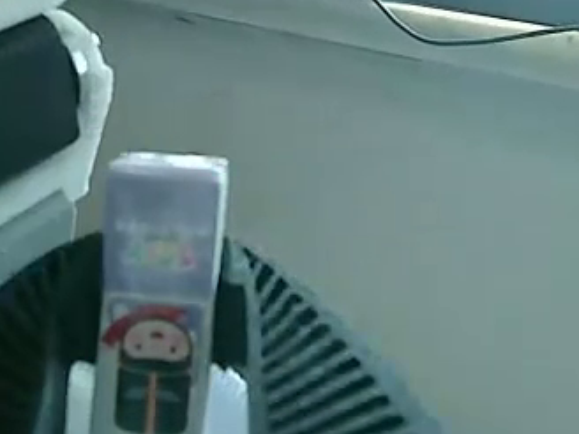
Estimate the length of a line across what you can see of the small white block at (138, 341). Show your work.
Actual size ≈ 1.6 cm
Edges: (100, 339), (211, 346)
Apparent size = √((211 − 100)² + (346 − 339)²) = 111 px
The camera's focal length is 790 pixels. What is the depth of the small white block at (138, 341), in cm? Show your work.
Distance from the camera = focal length × actual size / apparent size = 790 × 1.6 / 111 = 11.4 cm
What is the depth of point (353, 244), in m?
0.521
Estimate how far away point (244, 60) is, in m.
0.583
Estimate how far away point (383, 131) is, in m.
0.507
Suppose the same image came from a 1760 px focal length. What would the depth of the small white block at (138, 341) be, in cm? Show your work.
Distance from the camera = focal length × actual size / apparent size = 1760 × 1.6 / 111 = 25.4 cm
